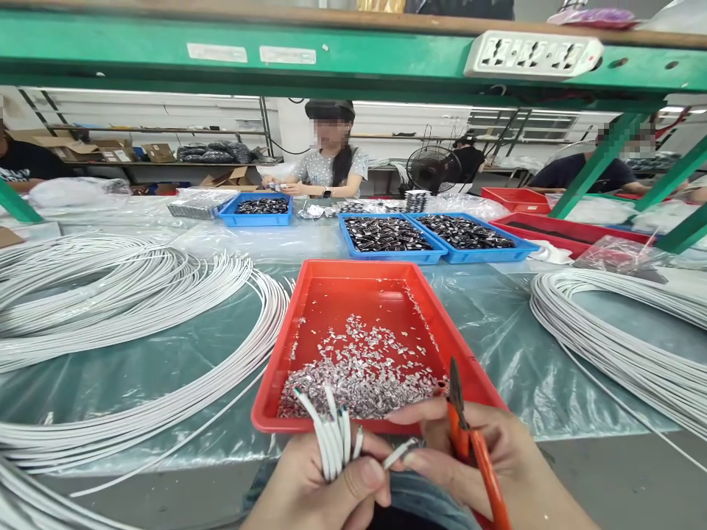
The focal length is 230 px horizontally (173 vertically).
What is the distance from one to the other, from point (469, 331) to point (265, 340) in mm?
341

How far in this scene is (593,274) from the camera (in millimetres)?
542

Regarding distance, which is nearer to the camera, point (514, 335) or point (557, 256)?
point (514, 335)

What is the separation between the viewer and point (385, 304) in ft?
1.494

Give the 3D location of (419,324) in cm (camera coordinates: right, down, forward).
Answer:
(11.3, 13.8, 41.2)

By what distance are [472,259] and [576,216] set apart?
742 millimetres

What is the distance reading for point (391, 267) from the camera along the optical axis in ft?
1.706

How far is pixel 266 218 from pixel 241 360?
2.142 feet

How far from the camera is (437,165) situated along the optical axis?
153.9 cm

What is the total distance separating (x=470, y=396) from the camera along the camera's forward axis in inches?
10.68

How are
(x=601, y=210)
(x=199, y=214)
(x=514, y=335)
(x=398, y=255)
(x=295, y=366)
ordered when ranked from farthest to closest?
1. (x=601, y=210)
2. (x=199, y=214)
3. (x=398, y=255)
4. (x=514, y=335)
5. (x=295, y=366)

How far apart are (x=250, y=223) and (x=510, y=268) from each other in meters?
0.827

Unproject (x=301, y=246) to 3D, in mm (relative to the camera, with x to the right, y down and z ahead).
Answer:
(-157, -76, 676)

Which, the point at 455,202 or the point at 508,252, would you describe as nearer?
the point at 508,252

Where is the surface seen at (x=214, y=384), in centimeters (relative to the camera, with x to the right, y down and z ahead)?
(-17.6, 19.9, 28.0)

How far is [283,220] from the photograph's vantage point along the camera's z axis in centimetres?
81.2

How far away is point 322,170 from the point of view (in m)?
1.110

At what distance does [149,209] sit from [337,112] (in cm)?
92.6

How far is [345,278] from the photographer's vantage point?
53.6cm

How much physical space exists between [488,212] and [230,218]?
90.9 centimetres

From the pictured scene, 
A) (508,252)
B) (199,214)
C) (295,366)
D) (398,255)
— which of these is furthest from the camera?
(199,214)

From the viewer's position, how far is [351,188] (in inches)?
42.34

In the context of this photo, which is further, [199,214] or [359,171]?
[359,171]
